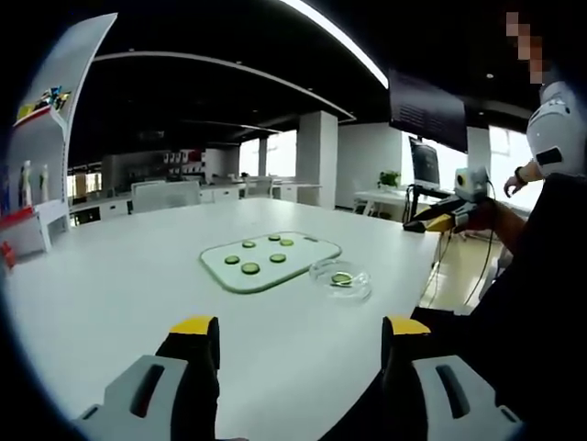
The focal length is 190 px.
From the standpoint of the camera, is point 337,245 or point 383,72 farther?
point 383,72

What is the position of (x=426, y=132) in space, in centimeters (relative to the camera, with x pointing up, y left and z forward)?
(45.2, -63.3, 73.4)

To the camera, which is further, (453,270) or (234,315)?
(453,270)

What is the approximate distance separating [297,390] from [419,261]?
1.272 ft

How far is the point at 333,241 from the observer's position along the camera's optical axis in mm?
514

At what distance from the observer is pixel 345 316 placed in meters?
0.226

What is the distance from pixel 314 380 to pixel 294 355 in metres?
0.037

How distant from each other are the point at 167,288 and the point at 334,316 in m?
0.259

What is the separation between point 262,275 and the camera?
31.3cm

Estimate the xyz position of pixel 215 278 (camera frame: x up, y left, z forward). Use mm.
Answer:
(-92, 142, 296)

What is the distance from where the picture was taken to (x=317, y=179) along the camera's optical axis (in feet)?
14.174

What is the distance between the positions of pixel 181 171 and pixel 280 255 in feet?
19.641

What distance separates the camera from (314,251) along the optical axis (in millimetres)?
429

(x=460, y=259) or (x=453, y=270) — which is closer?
(x=453, y=270)

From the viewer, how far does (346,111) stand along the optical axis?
13.340 ft

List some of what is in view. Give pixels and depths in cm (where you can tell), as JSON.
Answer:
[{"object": "counter", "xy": [110, 294]}, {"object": "board", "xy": [271, 261], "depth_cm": 36.7}]

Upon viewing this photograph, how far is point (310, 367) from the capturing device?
148 millimetres

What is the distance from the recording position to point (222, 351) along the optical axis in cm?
15.8
